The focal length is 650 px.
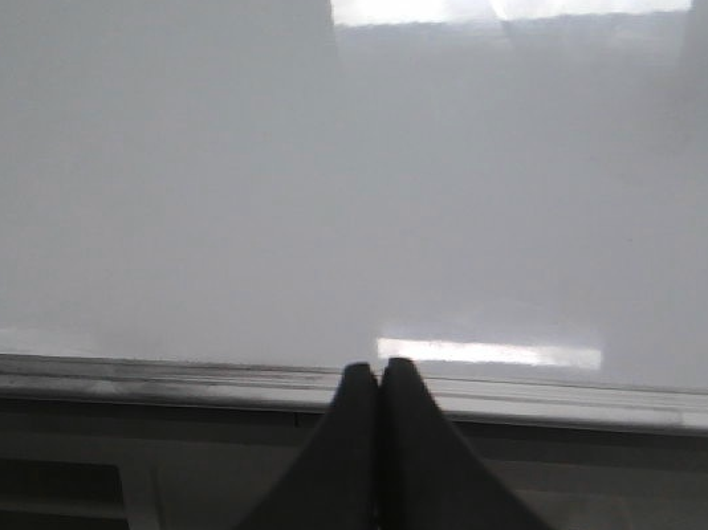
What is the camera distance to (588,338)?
12.33 inches

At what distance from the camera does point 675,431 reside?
0.295 meters

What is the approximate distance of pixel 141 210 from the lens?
1.146 ft

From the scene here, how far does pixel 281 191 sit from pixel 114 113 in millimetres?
105

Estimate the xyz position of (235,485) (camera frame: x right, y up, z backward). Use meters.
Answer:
(-0.070, -0.131, -0.398)

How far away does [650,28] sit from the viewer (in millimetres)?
306

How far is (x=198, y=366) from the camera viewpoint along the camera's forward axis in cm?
33.5

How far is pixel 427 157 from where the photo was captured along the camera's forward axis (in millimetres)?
323

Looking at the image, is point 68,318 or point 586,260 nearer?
point 586,260

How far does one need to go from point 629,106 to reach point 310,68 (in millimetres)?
160

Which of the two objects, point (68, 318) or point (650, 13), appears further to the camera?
point (68, 318)

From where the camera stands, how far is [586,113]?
1.023ft

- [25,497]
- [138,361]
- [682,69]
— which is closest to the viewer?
[682,69]

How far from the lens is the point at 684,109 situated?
1.004 ft

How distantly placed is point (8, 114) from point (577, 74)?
31.0cm

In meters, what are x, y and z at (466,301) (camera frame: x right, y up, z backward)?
(0.055, -0.018, -0.320)

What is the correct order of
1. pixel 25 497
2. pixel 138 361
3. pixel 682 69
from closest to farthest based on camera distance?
pixel 682 69
pixel 138 361
pixel 25 497

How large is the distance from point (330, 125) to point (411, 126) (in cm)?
4.2

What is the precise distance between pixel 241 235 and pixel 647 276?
0.666 feet

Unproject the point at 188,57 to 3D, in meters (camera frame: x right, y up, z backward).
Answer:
(-0.088, 0.111, -0.347)

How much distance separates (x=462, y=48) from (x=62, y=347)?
0.840 ft

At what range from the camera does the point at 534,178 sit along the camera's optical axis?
1.035 feet

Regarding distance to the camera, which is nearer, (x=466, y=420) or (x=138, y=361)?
(x=466, y=420)
